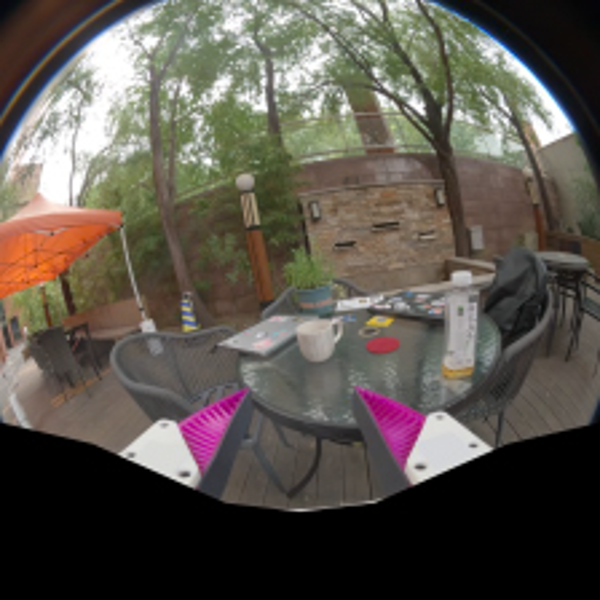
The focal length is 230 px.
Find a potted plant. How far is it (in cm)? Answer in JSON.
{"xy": [312, 277], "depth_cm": 88.3}
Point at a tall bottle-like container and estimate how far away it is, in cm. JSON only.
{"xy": [462, 301], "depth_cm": 34.7}
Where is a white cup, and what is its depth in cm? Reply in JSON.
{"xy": [317, 341], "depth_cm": 53.0}
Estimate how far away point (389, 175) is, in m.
3.16
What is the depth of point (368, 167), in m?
3.16
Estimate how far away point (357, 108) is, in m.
2.91
